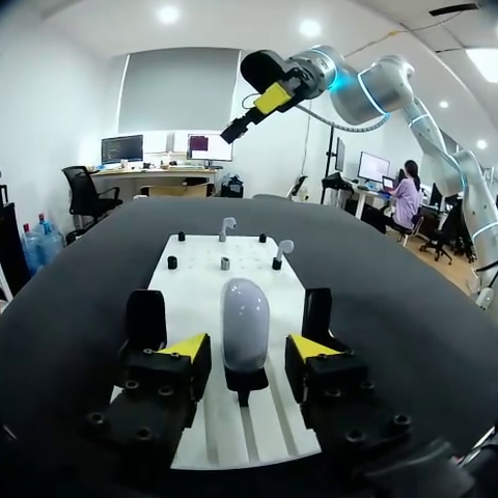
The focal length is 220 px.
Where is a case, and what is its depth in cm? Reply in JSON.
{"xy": [246, 319], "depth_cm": 9.8}
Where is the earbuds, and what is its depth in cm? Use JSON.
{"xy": [283, 250], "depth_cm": 25.0}
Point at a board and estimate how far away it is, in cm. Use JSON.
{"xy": [206, 297], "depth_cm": 19.8}
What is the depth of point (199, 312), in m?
0.177
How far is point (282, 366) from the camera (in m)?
0.132
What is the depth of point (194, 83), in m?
2.100
